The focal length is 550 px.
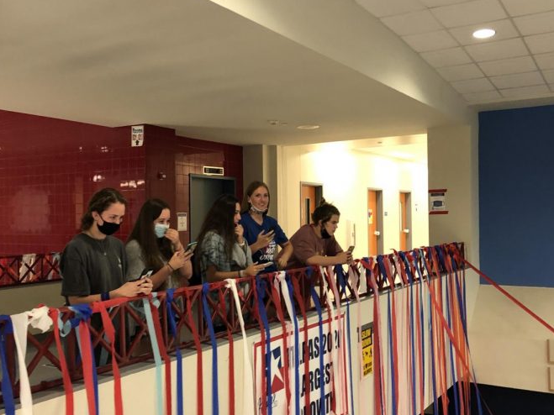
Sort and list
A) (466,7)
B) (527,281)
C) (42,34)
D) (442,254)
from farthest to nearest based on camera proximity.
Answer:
1. (527,281)
2. (442,254)
3. (466,7)
4. (42,34)

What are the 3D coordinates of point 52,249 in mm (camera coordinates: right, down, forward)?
(-2928, 544, 7181)

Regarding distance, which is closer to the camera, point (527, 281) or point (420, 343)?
point (420, 343)

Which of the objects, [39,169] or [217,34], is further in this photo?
[39,169]

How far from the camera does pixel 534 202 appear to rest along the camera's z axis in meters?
7.49

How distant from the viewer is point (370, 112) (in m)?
6.10

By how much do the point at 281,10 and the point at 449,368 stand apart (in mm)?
4681

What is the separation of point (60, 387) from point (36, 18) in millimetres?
1988

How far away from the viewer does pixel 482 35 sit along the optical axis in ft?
15.7

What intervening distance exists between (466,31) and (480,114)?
3.43 meters

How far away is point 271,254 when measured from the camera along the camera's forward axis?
421cm

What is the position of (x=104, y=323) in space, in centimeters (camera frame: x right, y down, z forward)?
(-69, 46, 218)

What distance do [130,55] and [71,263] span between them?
1.62 m

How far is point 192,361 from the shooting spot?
2.71m

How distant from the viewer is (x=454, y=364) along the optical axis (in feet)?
21.1

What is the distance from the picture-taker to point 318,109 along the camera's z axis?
5.84m

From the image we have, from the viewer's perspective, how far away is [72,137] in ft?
23.1

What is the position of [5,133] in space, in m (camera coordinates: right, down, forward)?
(-3.73, -1.02, 7.59)

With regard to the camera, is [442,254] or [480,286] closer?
[442,254]

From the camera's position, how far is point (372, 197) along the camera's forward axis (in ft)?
40.0

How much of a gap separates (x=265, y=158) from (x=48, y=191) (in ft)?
10.3

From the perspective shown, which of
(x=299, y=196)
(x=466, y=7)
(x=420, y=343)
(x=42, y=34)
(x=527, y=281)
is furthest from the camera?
(x=299, y=196)

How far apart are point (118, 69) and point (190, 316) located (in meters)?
2.26
